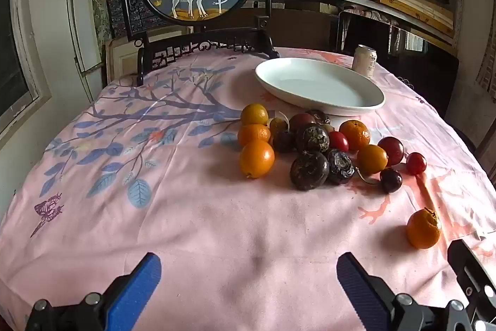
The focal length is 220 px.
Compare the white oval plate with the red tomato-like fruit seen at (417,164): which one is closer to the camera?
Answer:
That would be the red tomato-like fruit.
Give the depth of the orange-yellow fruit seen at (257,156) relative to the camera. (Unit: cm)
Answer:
Roughly 21.3 centimetres.
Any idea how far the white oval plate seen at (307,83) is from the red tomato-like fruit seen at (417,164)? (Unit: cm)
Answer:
roughly 27.4 centimetres
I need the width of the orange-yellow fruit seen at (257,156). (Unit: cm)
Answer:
Something like 3.5 centimetres.
